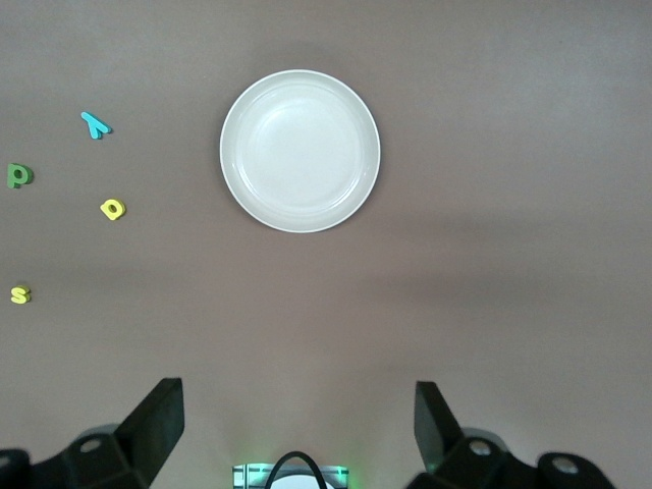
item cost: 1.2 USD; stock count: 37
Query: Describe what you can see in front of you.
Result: A round white plate sits on a plain greyish-brown surface, with a few small colourful letters scattered to its left. Two black gripper fingers reach in from the bottom corners, and between them at the bottom edge is a partly visible object with a shiny greenish edge and a dark curved strip.
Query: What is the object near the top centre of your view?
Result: A round white plate
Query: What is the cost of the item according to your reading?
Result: The item costs 1.2 USD.
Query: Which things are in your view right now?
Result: I can see a white plate, four small coloured letters, my black gripper fingers, and a partly hidden object with a greenish edge at the bottom.
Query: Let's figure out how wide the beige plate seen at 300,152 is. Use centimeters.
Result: 20.0 centimeters
